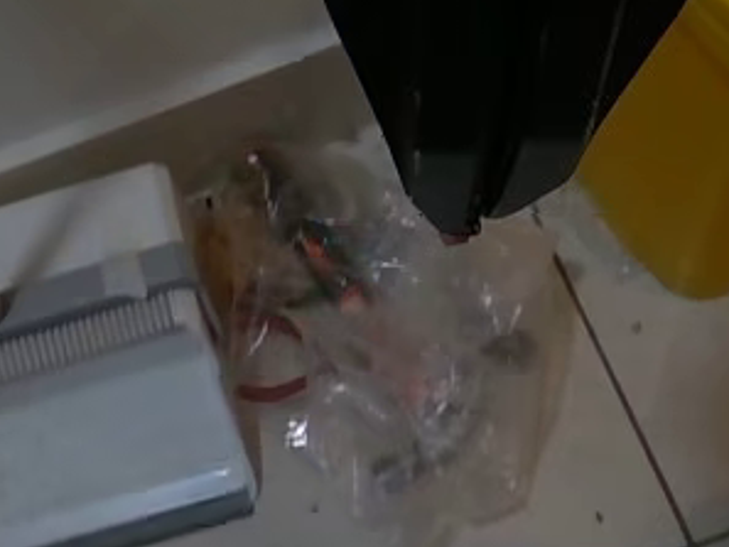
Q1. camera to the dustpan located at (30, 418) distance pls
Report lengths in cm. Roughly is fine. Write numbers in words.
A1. Fifty-nine centimetres.

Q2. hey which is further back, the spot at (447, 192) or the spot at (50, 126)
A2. The spot at (50, 126).

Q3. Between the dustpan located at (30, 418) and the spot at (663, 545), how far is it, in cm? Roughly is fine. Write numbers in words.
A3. Thirty-nine centimetres.

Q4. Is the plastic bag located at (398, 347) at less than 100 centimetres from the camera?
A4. Yes.

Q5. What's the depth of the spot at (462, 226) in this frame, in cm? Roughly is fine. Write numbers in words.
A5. Ten centimetres.

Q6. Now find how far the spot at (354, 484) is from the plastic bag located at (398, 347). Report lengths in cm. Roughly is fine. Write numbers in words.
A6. Nine centimetres.

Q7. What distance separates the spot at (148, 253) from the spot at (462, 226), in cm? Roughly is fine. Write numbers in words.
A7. Forty-six centimetres.

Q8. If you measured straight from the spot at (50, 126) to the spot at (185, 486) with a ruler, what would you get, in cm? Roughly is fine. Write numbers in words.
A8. Twenty-three centimetres.

